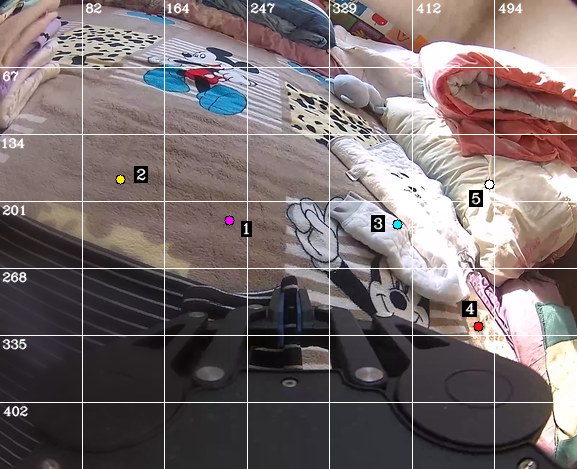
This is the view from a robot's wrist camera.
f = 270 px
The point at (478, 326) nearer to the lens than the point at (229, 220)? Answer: No
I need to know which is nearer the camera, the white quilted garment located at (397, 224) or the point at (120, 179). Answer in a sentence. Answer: The point at (120, 179) is the nearer one.
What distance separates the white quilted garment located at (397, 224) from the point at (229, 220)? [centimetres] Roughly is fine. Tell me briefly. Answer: About 22 cm apart.
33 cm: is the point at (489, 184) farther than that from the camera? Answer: Yes
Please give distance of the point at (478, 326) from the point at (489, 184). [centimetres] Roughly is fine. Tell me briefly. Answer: roughly 30 cm
